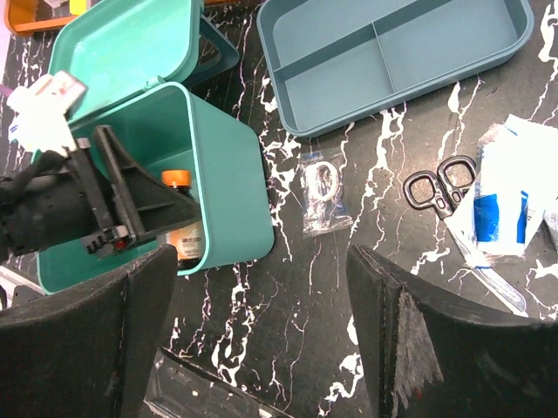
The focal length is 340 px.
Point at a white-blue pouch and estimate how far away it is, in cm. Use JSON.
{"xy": [501, 210], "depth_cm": 24.9}
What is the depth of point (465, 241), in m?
0.29
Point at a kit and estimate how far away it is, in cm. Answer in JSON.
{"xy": [222, 186], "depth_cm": 28.8}
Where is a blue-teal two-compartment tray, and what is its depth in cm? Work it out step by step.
Position in the image: (392, 52)
Opposite edges: (268, 68), (491, 68)
Size in pixels = 491 − 268 = 223 px
Actual size ≈ 20.1 cm
Distance = focal length × actual size / size in pixels = 340 × 20.1 / 223 = 30.6 cm
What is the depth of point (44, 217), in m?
0.25
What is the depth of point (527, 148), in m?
0.25
